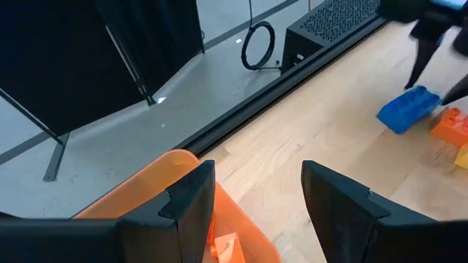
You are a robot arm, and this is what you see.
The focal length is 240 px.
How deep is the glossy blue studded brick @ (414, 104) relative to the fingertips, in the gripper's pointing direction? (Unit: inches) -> roughly 6.5 in
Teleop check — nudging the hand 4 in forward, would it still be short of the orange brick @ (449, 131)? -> yes
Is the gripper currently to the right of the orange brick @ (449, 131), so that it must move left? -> no
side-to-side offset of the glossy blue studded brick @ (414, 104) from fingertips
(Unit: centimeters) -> right: 19.1 cm
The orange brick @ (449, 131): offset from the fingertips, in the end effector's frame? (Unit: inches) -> right: 8.7 in, down: 1.1 in, forward: 5.6 in
